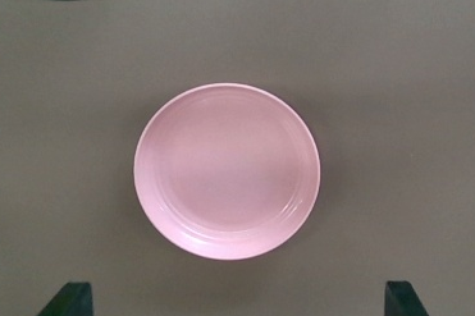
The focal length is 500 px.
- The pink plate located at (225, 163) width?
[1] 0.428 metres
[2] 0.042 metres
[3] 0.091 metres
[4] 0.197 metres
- [4] 0.197 metres
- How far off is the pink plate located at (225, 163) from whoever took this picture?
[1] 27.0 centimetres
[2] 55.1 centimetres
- [2] 55.1 centimetres
